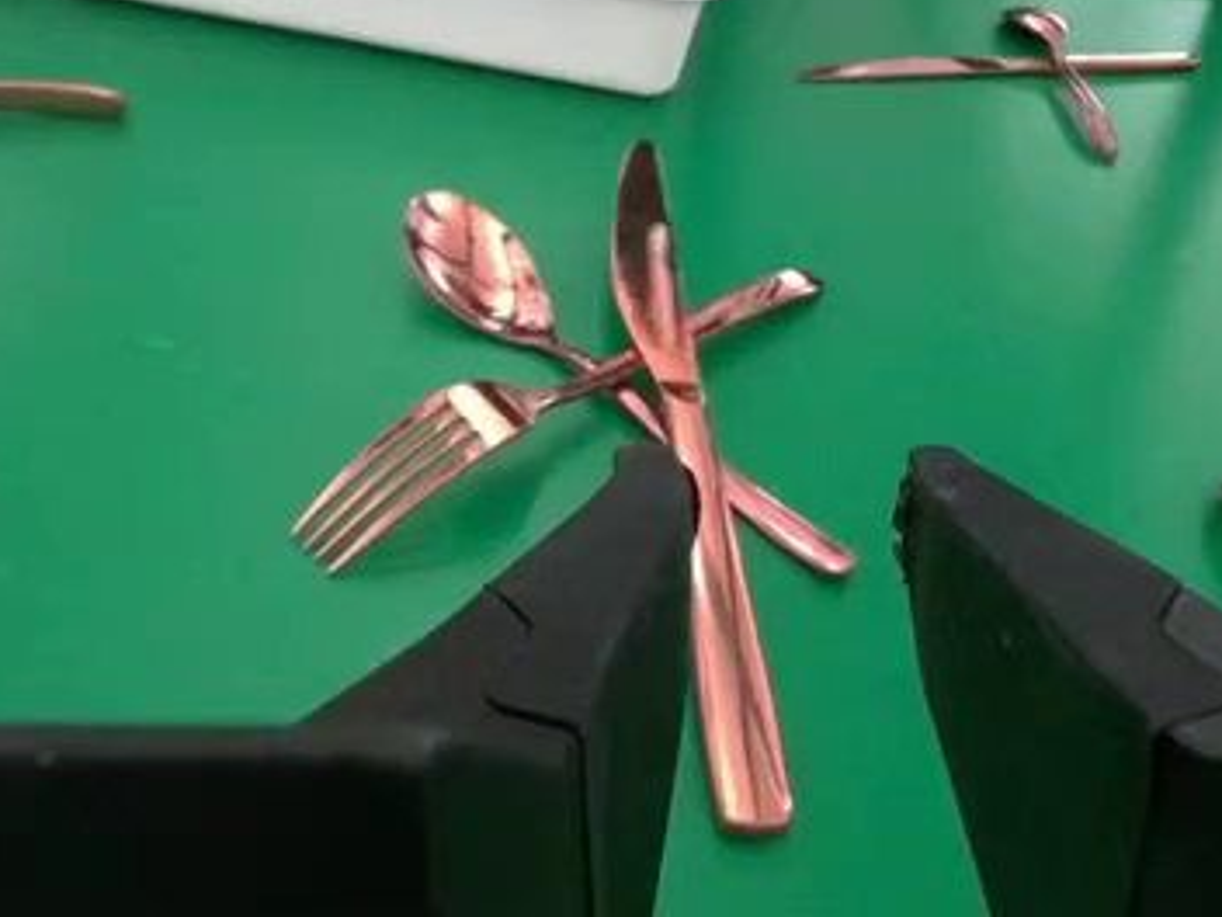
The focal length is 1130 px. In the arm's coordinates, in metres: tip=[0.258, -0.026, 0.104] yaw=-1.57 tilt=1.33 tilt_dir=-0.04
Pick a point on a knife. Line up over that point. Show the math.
Knife: at (744, 745)
Spot straight below the gripper: below the image
Offset right in the image: about 0.014 m
Offset up in the image: about 0.050 m
Image right, in the arm's axes = (cos(yaw), sin(yaw)) = (cos(-1.57), sin(-1.57)) = (0.001, -1.000)
Image up, in the arm's axes = (-sin(yaw), cos(yaw)) = (1.000, 0.001)
Move = offset right * image right + offset up * image up = 0.014 * (0.001, -1.000) + 0.050 * (1.000, 0.001) = (0.050, -0.014) m
Goal = tip + move = (0.258, -0.026) + (0.050, -0.014) = (0.308, -0.040) m
Distance to move = sqrt(0.050^2 + (-0.014)^2) = 0.052 m
Lined up already (within 0.02 m)? 0.052 >= 0.02, so no
